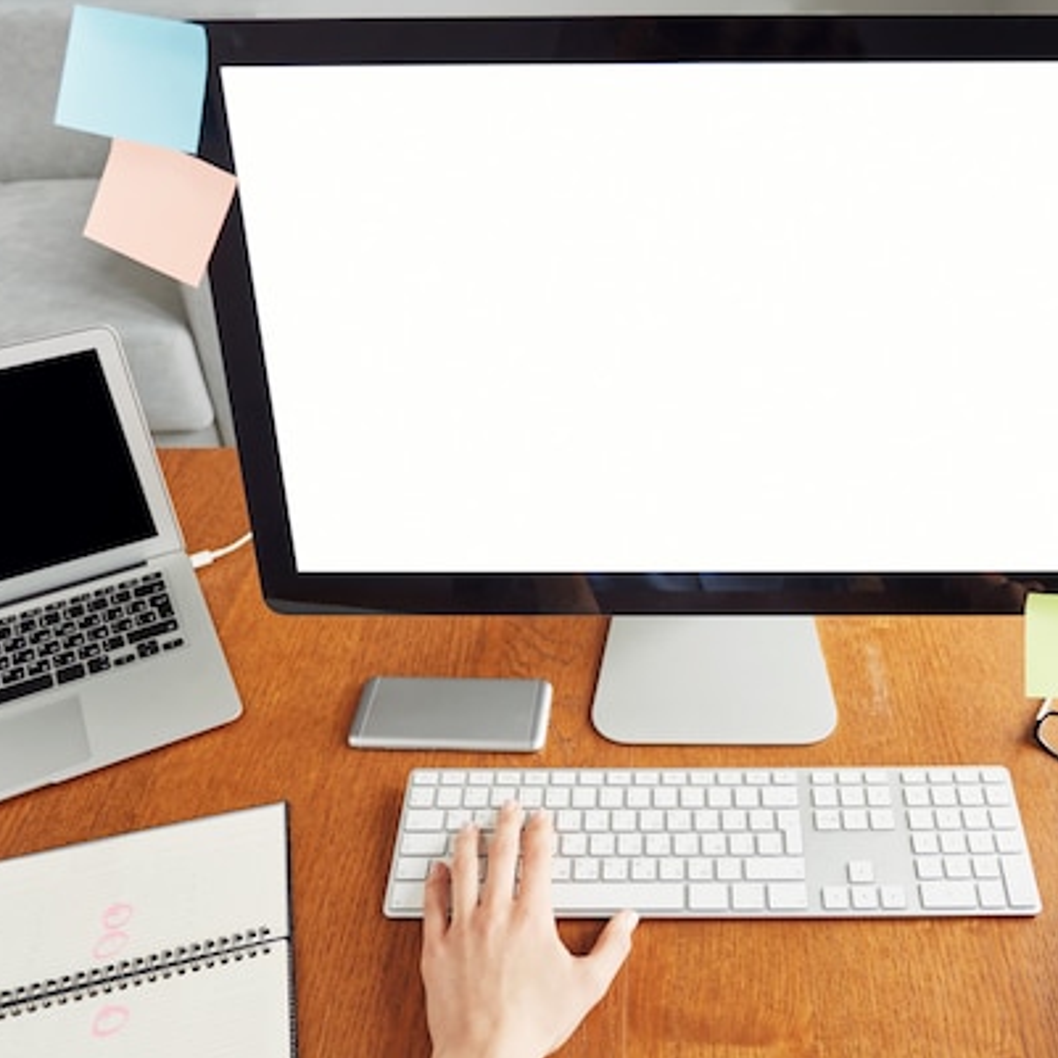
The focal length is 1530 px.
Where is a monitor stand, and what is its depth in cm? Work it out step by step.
Position in the image: (713, 682)
Edge pixels: (600, 679), (829, 682)
Size in the image = √((829 − 600)² + (682 − 679)²) = 229 px
Actual size ≈ 16.9 cm
Distance from the camera = focal length × actual size ÷ size in the image = 1530 × 16.9 ÷ 229 = 112.9 cm
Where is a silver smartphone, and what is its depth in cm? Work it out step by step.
Position in the image: (452, 713)
Edge pixels: (354, 713), (547, 713)
Size in the image = 547 − 354 = 193 px
Actual size ≈ 13.9 cm
Distance from the camera = focal length × actual size ÷ size in the image = 1530 × 13.9 ÷ 193 = 110.2 cm
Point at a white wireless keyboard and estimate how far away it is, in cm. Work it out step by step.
Position in the image: (742, 840)
Edge pixels: (399, 829), (1027, 850)
Size in the image = √((1027 − 399)² + (850 − 829)²) = 628 px
Actual size ≈ 41.2 cm
Distance from the camera = focal length × actual size ÷ size in the image = 1530 × 41.2 ÷ 628 = 100.4 cm
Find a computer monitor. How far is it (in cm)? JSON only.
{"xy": [724, 325], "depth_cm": 94.4}
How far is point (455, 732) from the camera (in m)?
1.086
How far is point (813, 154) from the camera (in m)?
0.895
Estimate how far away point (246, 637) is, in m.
1.188
